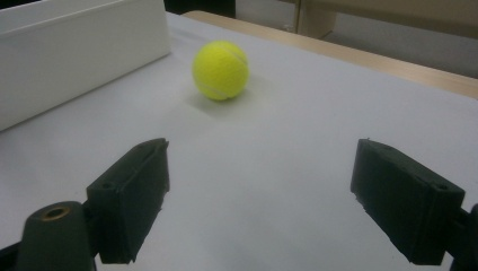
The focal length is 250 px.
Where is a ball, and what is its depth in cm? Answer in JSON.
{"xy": [220, 69], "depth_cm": 26.3}
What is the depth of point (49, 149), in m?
0.256
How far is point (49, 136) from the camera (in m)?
0.271
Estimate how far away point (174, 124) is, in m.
0.276
